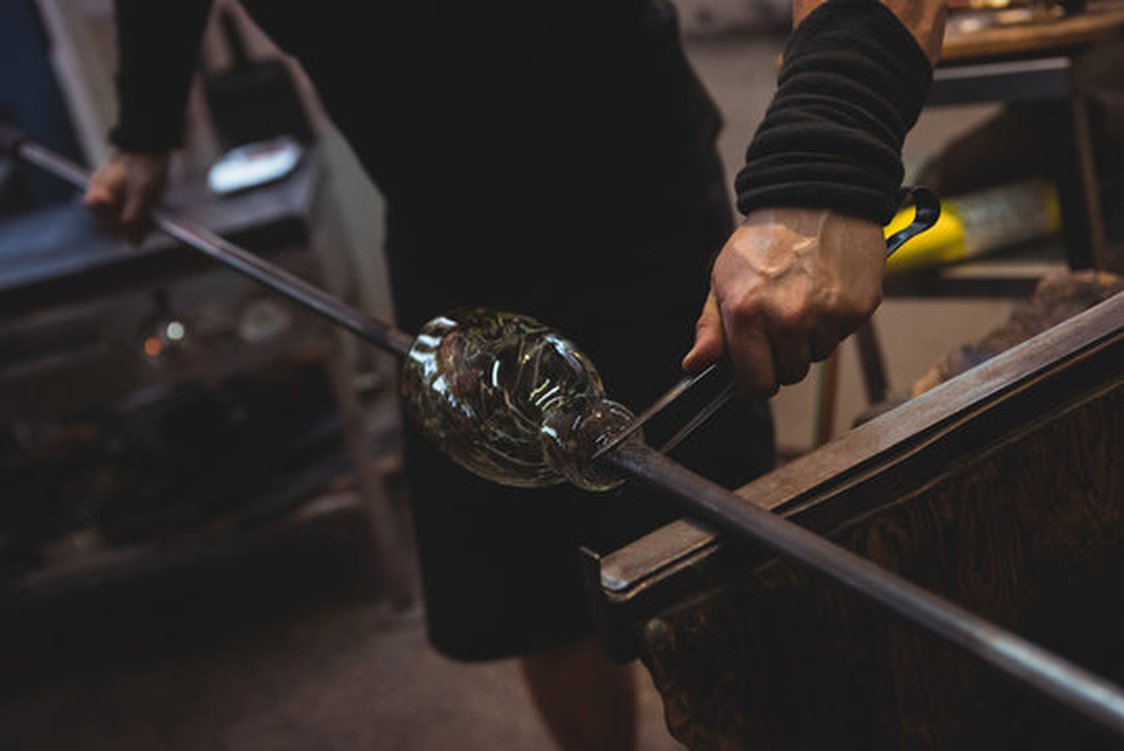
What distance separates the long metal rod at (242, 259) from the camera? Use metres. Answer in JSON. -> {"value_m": 1.40}
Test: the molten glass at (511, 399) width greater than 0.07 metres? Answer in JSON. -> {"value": true}
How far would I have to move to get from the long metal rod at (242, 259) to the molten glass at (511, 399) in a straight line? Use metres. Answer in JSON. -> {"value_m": 0.43}
